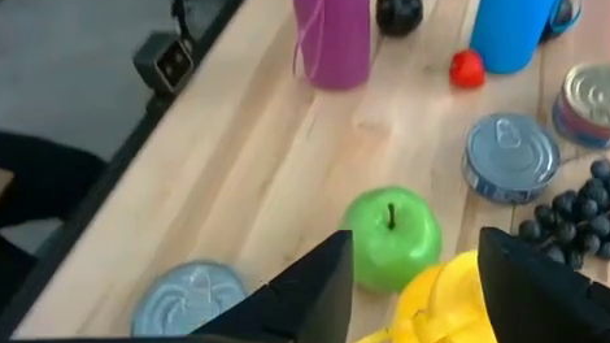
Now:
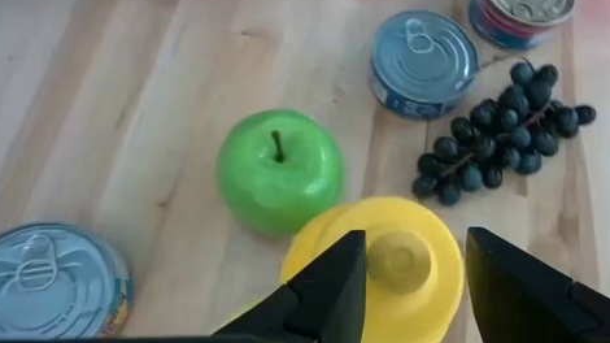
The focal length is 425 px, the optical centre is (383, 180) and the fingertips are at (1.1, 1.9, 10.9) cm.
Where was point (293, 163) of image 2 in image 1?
[402, 230]
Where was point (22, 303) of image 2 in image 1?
[185, 323]
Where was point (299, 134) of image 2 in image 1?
[408, 207]
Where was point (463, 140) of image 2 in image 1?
[547, 225]
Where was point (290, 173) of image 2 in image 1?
[399, 238]
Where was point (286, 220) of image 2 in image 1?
[392, 277]
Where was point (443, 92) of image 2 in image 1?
[528, 182]
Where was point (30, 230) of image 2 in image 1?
[195, 266]
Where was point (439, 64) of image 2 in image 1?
[525, 158]
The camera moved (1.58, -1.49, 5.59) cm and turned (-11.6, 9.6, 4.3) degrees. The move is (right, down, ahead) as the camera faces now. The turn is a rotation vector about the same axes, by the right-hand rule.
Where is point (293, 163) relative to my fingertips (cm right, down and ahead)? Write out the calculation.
Same point in image 1: (402, 230)
Lens distortion: small
Without the rotation = (402, 230) rotated by (11.6, -9.6, -4.3) degrees = (331, 145)
Shift in x = 331 - 293 = 38 px
Pixels from centre = 331 - 383 = -52 px
Depth = (focal length * move right - pixels from centre * move ahead) / shift = (425 * 1.58 - (-52) * 5.59) / 38 = (671.5 - (-290.68)) / 38 = 962.18 / 38 = 25.3 cm
Right of the camera = (x - centre x) * depth / focal length = (293 - 383) * 25.3 / 425 = -5.4 cm
Down from the camera = (y - centre y) * depth / focal length = (163 - 180) * 25.3 / 425 = -1.0 cm
From the fingertips = (right, down, depth) - fingertips = (-5.4, -1.0, 25.3) - (1.1, 1.9, 10.9) = (-6.5, -2.9, 14.4) cm
Is that point where the fingertips would close? no
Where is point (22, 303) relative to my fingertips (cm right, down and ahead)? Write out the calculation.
Same point in image 1: (185, 323)
Lens distortion: small
Without the rotation = (185, 323) rotated by (11.6, -9.6, -4.3) degrees = (113, 258)
Shift in x = 113 - 22 = 91 px
Pixels from centre = 113 - 383 = -270 px
Depth = (focal length * move right - pixels from centre * move ahead) / shift = (425 * 1.58 - (-270) * 5.59) / 91 = (671.5 - (-1509.3)) / 91 = 2180.8 / 91 = 24.0 cm
Right of the camera ≈ -20.7 cm
Down from the camera ≈ 7.1 cm
From the fingertips = (right, down, depth) - fingertips = (-20.7, 7.1, 24.0) - (1.1, 1.9, 10.9) = (-21.8, 5.2, 13.1) cm
Is that point where the fingertips would close? no
